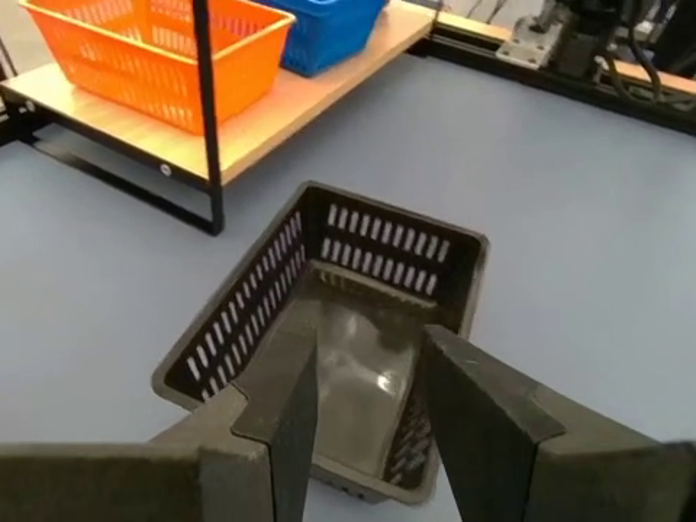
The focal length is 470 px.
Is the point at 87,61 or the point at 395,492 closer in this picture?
the point at 395,492

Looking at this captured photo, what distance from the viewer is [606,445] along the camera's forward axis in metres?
0.057

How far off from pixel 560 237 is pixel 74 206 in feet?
1.169

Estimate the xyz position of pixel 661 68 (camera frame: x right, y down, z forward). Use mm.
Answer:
(523, -321, 808)

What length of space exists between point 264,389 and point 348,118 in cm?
41.2

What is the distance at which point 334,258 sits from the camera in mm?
300

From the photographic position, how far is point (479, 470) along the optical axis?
7.5cm

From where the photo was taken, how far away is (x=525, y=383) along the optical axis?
7.4 centimetres

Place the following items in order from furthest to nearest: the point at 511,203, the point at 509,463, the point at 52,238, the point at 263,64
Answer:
the point at 511,203 → the point at 263,64 → the point at 52,238 → the point at 509,463

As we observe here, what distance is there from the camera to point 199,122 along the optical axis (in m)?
0.301

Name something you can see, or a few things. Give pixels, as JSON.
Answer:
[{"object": "black mesh basket", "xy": [335, 334]}]

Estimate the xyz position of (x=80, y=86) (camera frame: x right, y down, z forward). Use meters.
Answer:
(-0.195, -0.128, 0.332)

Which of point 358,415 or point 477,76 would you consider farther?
point 477,76

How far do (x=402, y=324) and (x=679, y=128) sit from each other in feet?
1.419

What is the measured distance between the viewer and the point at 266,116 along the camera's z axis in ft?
1.143

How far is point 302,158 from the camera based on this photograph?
0.395 meters

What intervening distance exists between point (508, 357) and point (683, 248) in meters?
0.202

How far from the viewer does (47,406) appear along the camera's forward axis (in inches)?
8.62
